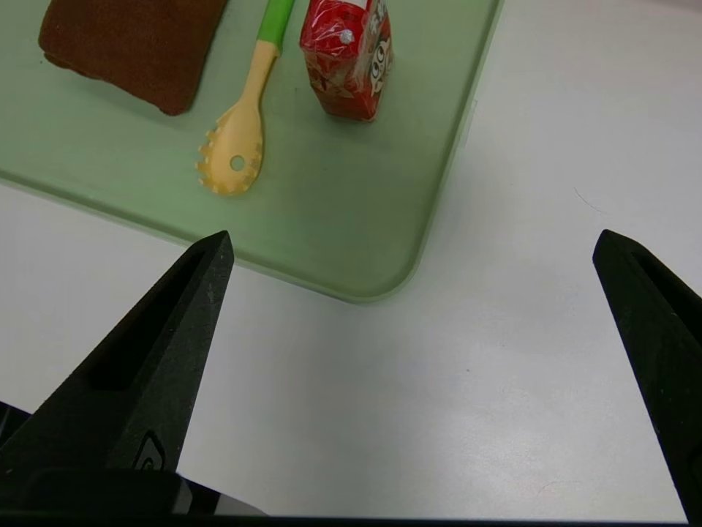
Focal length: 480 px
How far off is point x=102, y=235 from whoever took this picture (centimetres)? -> 32.3cm
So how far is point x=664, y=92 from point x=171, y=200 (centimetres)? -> 31.1cm
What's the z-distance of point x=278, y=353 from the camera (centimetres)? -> 29.9cm
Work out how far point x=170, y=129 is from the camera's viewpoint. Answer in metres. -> 0.318m
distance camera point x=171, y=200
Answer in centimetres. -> 31.5cm
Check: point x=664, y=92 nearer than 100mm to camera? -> No
